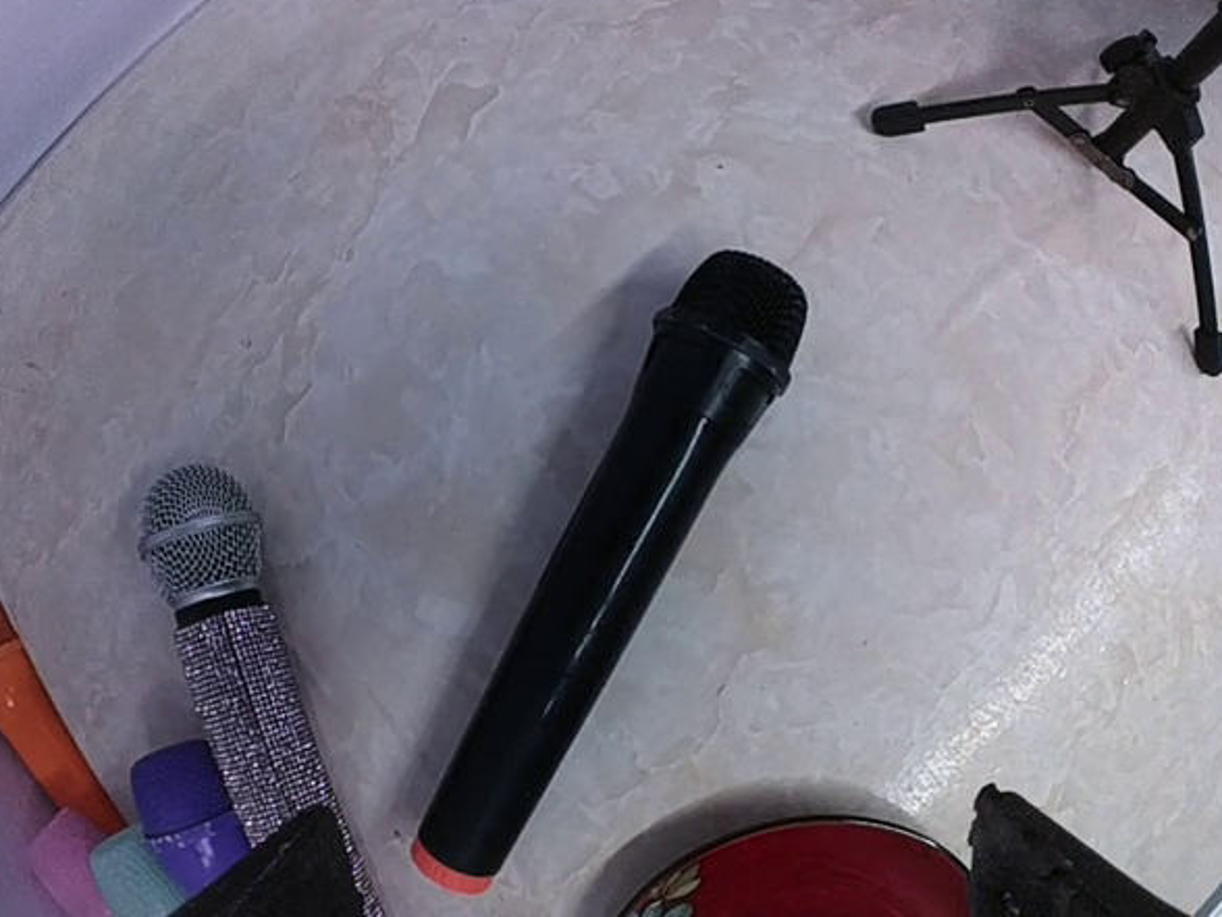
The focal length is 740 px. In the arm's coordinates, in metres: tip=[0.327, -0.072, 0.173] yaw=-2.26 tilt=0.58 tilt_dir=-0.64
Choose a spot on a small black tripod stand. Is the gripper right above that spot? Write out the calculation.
Small black tripod stand: at (1156, 88)
Spot straight below the gripper: (672, 685)
Error right in the picture: about 0.192 m
Error up in the picture: about 0.212 m
Picture right, in the arm's axes = (cos(yaw), sin(yaw)) = (cos(-2.26), sin(-2.26)) = (-0.636, -0.772)
Picture up, in the arm's axes = (-sin(yaw), cos(yaw)) = (0.772, -0.636)
Move = error right * picture right + error up * picture up = 0.192 * (-0.636, -0.772) + 0.212 * (0.772, -0.636) = (0.042, -0.283) m
Goal = tip + move = (0.327, -0.072) + (0.042, -0.283) = (0.369, -0.355) m
Length of the move = sqrt(0.042^2 + (-0.283)^2) = 0.286 m
Lined up (within 0.02 m)? 0.286 >= 0.02, so no
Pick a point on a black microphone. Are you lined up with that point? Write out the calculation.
Black microphone: at (726, 339)
Spot straight below the gripper: (672, 685)
Error right in the picture: about 0.019 m
Error up in the picture: about 0.111 m
Picture right, in the arm's axes = (cos(yaw), sin(yaw)) = (cos(-2.26), sin(-2.26)) = (-0.636, -0.772)
Picture up, in the arm's axes = (-sin(yaw), cos(yaw)) = (0.772, -0.636)
Move = error right * picture right + error up * picture up = 0.019 * (-0.636, -0.772) + 0.111 * (0.772, -0.636) = (0.074, -0.085) m
Goal = tip + move = (0.327, -0.072) + (0.074, -0.085) = (0.401, -0.157) m
Length of the move = sqrt(0.074^2 + (-0.085)^2) = 0.113 m
Lined up (within 0.02 m)? 0.113 >= 0.02, so no
